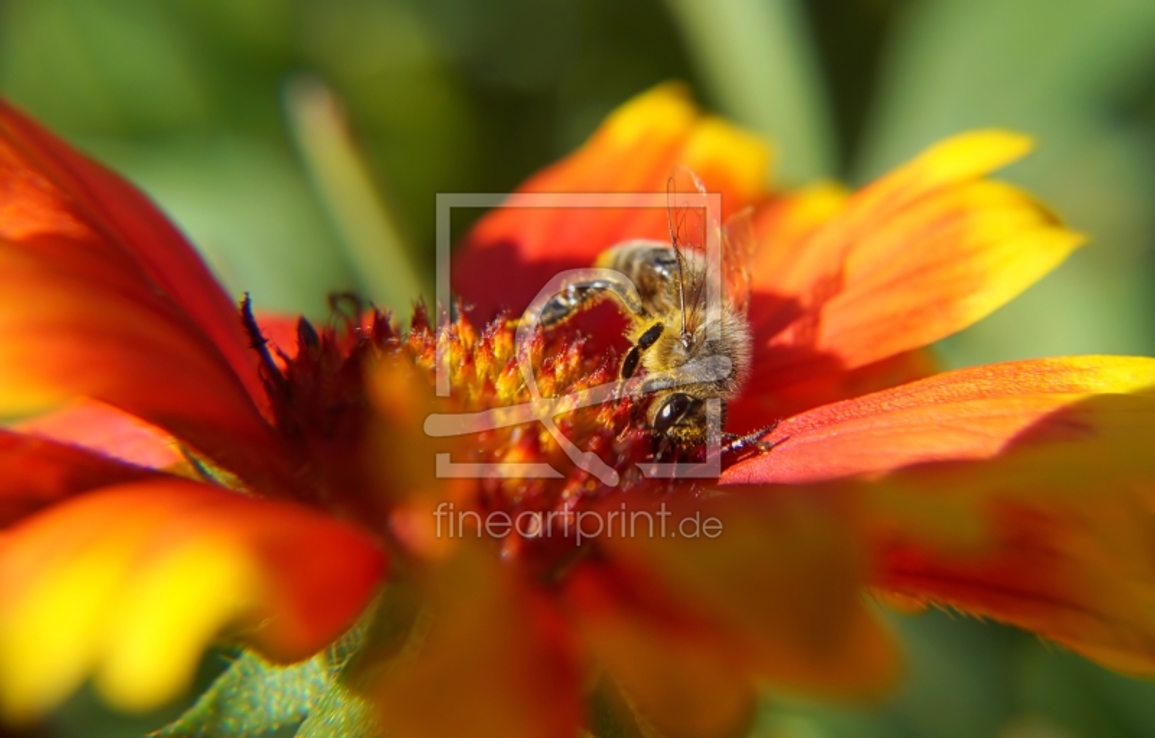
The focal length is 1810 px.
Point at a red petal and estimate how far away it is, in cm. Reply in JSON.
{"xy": [607, 169], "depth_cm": 10.3}
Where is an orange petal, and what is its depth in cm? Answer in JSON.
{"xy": [898, 262], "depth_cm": 8.7}
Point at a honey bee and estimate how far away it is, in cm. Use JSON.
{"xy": [679, 314], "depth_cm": 8.6}
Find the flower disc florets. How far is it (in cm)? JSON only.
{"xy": [477, 386], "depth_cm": 8.4}
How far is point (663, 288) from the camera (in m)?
0.09
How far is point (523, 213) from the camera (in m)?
0.10
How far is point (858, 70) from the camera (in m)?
0.15
